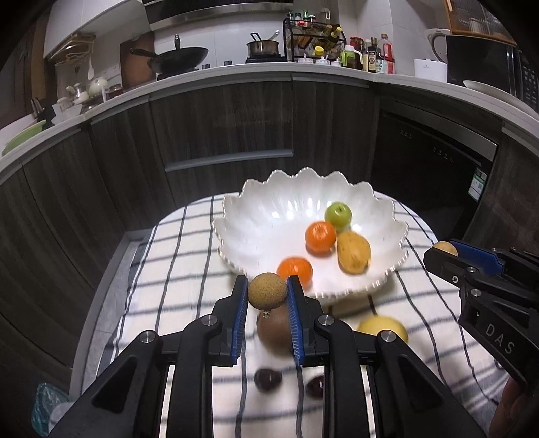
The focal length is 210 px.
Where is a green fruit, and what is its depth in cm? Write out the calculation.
Location: (337, 215)
Endpoints: (329, 206), (349, 225)
Apparent size = √((349 - 329)² + (225 - 206)²) = 28 px
Physical size ≈ 4.5 cm
Distance from the camera = focal length × physical size / apparent size = 210 × 4.5 / 28 = 33.8 cm
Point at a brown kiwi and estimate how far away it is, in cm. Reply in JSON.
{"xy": [274, 329], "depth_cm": 18.6}
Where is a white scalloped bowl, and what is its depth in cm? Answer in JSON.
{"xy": [261, 228], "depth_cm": 35.8}
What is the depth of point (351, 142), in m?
0.846
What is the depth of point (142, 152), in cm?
76.8
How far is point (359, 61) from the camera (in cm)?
77.0
